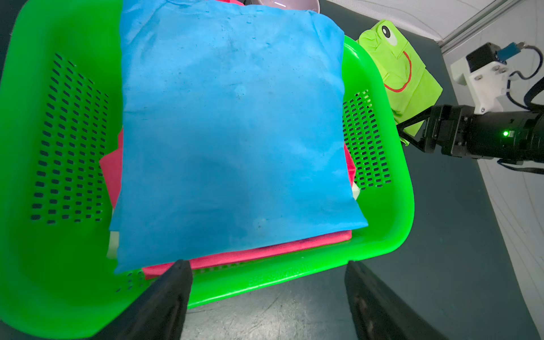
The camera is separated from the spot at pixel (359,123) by 0.272 metres.
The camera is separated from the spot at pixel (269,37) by 0.196 metres.
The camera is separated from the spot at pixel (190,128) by 0.164 metres.
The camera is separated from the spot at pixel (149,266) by 0.142 metres.
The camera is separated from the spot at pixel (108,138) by 0.207 metres.
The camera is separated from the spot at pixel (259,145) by 0.178 metres.
